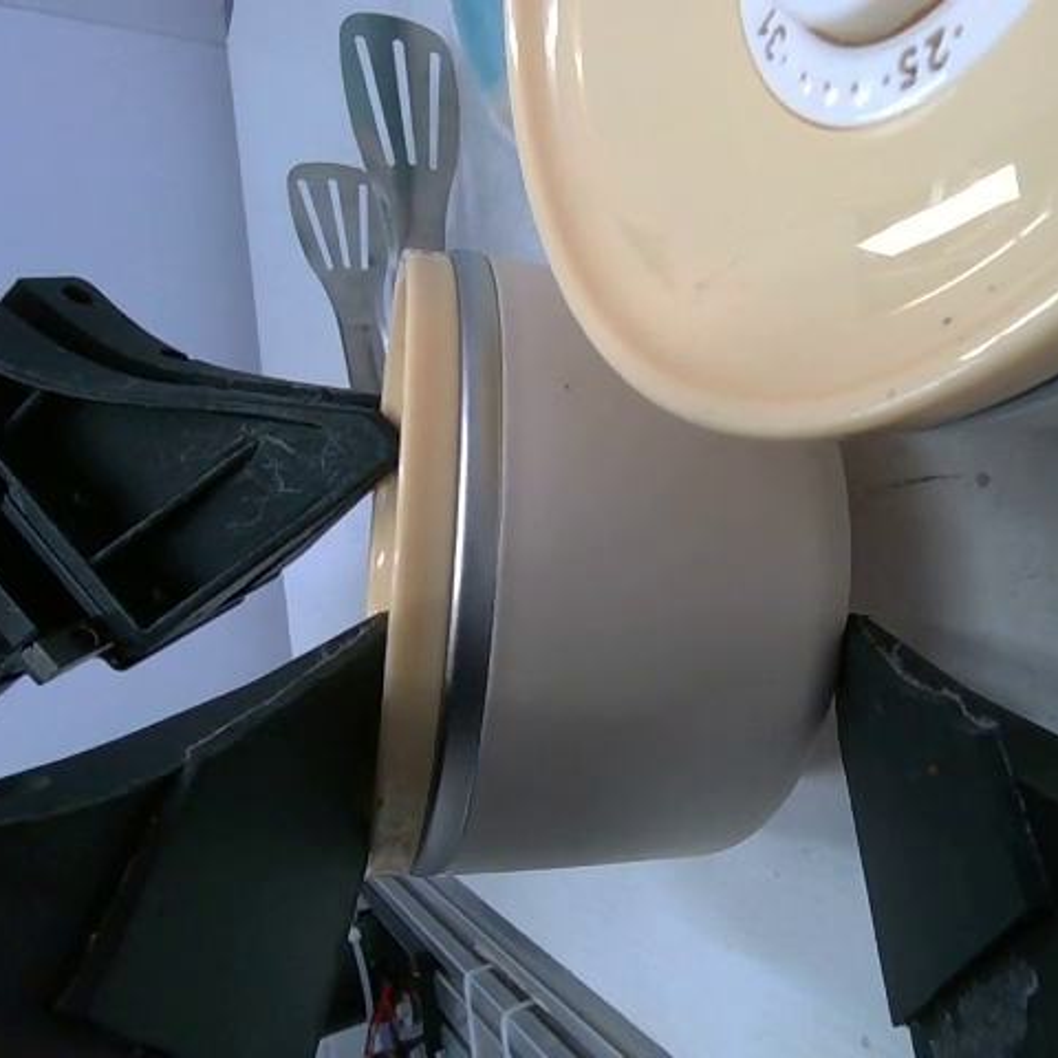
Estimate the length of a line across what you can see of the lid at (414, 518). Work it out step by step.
Actual size ≈ 9.3 cm
Edge pixels: (390, 874), (432, 257)
Apparent size = √((432 - 390)² + (874 - 257)²) = 618 px
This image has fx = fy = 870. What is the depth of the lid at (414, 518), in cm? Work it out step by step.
Depth = focal length · actual size / apparent size = 870 · 9.3 / 618 = 13.1 cm
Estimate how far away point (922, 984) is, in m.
0.075
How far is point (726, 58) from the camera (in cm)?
8.5
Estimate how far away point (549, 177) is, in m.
0.111
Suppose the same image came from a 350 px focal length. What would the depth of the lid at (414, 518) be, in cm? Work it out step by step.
Depth = focal length · actual size / apparent size = 350 · 9.3 / 618 = 5.3 cm
